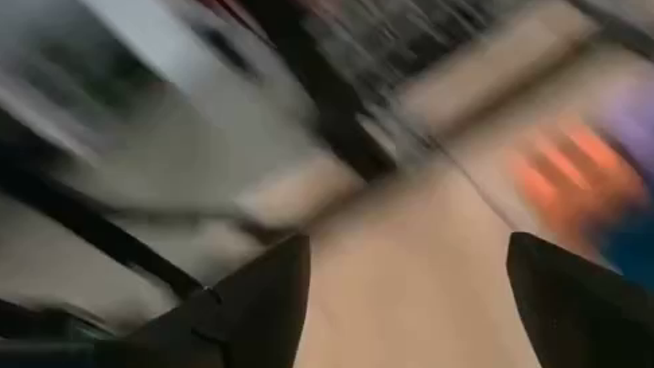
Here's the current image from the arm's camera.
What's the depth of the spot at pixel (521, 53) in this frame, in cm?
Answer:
The camera is 65.0 cm from the spot at pixel (521, 53).
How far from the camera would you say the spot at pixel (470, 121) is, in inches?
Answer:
The spot at pixel (470, 121) sits about 24.2 in away.
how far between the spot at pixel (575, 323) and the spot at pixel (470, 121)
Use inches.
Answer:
It's about 22.7 in.
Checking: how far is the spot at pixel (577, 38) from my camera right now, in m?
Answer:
About 0.581 m.
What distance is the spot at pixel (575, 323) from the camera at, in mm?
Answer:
It's 72 mm away.
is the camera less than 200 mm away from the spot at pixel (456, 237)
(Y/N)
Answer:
N
